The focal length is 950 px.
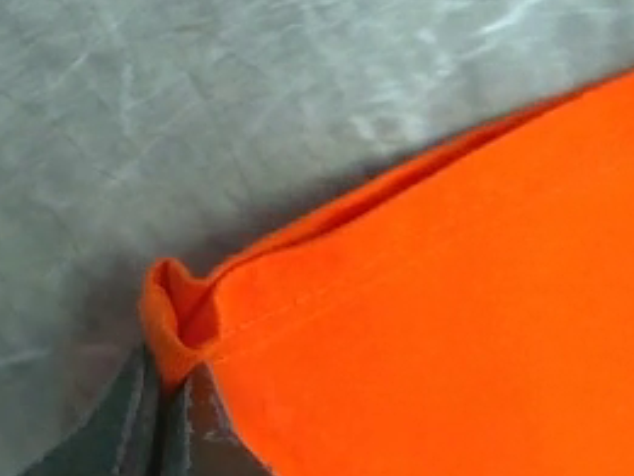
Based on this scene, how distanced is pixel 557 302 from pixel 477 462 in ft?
0.131

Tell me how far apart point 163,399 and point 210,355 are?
1.65 inches

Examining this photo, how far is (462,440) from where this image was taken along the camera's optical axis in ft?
0.697

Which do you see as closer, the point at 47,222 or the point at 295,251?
the point at 47,222

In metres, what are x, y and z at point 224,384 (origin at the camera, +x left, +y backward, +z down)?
(0.018, -0.180, 0.028)

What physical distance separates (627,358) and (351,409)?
7.6cm

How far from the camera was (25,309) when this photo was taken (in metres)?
0.159

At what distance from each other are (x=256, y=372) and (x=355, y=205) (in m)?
0.038

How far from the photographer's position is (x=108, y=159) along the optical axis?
16.0 centimetres

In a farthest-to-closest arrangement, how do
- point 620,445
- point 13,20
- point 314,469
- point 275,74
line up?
point 620,445, point 314,469, point 275,74, point 13,20

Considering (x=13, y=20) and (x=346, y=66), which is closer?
(x=13, y=20)

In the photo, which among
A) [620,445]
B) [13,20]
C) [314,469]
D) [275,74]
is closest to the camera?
[13,20]

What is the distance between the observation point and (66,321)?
0.164 meters

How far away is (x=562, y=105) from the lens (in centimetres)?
20.4

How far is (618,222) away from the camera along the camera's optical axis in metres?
0.220

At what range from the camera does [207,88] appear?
0.543 ft

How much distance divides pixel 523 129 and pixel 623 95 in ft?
0.089

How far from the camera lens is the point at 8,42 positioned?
5.77 inches

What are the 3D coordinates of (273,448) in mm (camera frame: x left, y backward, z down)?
(9, -189, 42)

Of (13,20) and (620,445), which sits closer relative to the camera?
(13,20)

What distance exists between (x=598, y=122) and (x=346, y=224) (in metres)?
0.063

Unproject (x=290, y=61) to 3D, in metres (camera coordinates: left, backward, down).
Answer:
(0.005, -0.172, -0.031)

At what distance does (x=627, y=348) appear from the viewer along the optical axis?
0.759 feet
